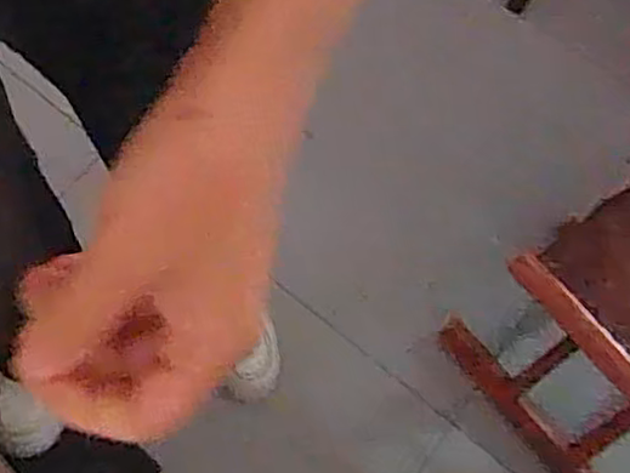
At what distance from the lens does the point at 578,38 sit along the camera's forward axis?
1.361 metres

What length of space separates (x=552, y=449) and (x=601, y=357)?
26.9 centimetres

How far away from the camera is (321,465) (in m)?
1.106

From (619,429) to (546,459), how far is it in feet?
0.331

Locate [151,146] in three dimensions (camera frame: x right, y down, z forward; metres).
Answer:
(-0.044, -0.024, 0.214)

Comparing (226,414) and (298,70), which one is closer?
(298,70)

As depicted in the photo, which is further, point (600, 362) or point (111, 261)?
point (600, 362)

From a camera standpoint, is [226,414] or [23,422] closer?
[23,422]

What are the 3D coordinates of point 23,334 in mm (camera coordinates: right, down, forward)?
(-83, 27, 230)

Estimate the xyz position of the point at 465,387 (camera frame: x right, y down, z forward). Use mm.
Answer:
(192, 192, 1117)

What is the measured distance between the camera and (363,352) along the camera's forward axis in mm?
1157

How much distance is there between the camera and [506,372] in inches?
43.27

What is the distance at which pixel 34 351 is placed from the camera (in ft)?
0.751

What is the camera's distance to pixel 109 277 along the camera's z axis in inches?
8.76

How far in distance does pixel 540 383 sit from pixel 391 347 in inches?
7.93

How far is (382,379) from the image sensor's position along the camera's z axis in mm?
1150

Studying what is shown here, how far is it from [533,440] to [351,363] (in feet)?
0.812

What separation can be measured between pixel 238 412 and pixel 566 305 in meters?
0.486

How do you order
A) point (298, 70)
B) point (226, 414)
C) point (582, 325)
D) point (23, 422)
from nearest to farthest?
1. point (298, 70)
2. point (582, 325)
3. point (23, 422)
4. point (226, 414)

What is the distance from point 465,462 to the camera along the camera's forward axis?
1084 mm

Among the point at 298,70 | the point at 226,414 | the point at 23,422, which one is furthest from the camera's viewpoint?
the point at 226,414

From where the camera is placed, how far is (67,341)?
0.227 meters

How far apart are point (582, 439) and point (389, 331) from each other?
27.2cm
